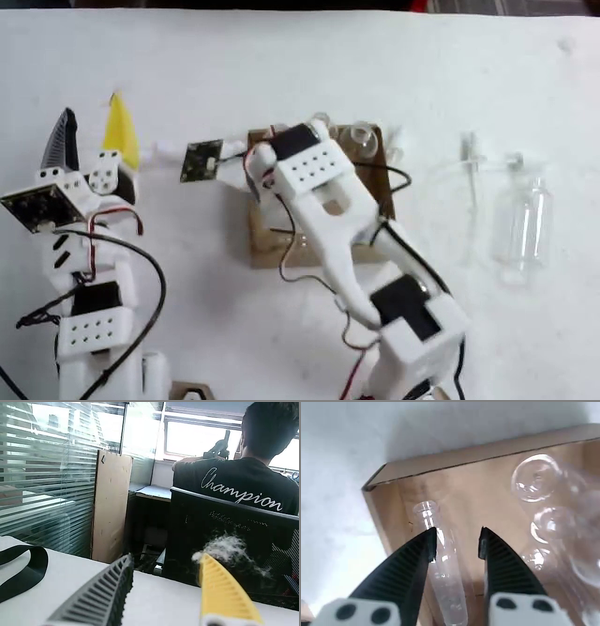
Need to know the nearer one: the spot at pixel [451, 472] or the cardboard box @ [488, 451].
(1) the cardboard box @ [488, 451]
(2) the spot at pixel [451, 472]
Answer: 1
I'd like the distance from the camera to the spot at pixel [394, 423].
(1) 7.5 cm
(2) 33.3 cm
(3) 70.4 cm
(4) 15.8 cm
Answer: 4
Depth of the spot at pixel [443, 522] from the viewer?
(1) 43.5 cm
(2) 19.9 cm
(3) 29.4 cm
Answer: 2
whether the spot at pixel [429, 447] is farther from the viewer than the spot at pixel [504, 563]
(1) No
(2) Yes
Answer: 2
